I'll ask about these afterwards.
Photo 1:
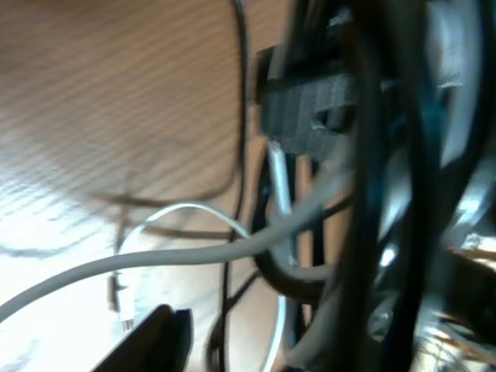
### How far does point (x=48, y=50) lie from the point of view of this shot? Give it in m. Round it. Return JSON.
{"estimate_m": 0.16}

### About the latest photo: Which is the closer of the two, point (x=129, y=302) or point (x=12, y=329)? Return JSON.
{"estimate": "point (x=12, y=329)"}

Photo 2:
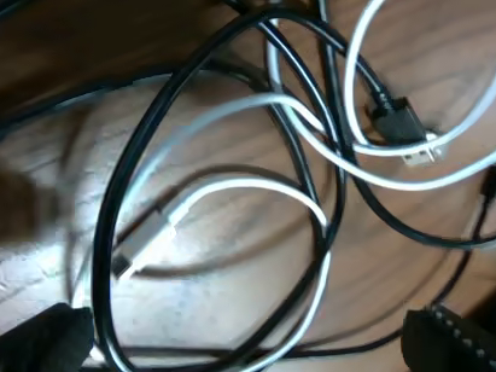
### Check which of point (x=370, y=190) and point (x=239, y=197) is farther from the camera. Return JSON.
{"estimate": "point (x=370, y=190)"}

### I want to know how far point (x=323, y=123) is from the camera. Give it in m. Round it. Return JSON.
{"estimate_m": 0.15}

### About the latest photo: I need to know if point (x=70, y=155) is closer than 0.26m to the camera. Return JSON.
{"estimate": true}

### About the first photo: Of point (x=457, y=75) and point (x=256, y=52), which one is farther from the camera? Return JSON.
{"estimate": "point (x=256, y=52)"}

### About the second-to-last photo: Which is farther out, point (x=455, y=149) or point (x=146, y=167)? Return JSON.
{"estimate": "point (x=146, y=167)"}

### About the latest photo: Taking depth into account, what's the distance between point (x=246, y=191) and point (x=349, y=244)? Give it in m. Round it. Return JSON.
{"estimate_m": 0.07}

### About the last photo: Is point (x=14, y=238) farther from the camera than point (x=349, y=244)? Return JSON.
{"estimate": false}

